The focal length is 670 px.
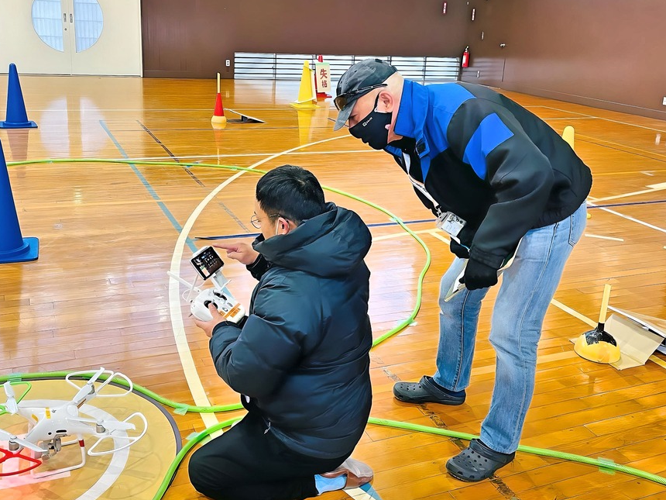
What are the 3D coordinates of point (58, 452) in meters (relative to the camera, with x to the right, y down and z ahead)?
(-1.04, 0.76, 2.56)

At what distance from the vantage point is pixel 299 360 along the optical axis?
2.09 metres

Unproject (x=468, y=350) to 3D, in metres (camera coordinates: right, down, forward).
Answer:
(0.59, 0.44, 2.96)

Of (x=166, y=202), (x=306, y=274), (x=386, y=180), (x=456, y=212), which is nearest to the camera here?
(x=306, y=274)

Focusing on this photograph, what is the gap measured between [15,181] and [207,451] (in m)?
4.76

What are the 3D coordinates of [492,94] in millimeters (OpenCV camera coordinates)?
(561, -547, 2353)

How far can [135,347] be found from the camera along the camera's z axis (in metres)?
3.44

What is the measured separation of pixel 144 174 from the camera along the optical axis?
6750 mm

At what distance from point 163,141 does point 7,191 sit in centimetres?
407

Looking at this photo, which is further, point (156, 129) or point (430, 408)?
point (156, 129)

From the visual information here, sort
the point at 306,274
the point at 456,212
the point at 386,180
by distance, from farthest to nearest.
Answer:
the point at 386,180 > the point at 456,212 > the point at 306,274

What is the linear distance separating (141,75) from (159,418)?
45.5 ft

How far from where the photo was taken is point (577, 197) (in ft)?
7.57

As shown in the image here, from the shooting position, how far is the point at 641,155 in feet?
30.2

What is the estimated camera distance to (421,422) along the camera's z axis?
2963mm

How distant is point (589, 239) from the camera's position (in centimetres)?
557

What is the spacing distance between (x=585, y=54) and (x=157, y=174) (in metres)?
10.7

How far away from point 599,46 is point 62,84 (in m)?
10.8

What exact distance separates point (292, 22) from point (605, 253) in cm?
1258

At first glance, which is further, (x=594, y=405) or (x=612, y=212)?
(x=612, y=212)

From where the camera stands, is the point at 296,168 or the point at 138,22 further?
the point at 138,22

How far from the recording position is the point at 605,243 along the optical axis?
549cm

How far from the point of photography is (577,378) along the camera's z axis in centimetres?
342
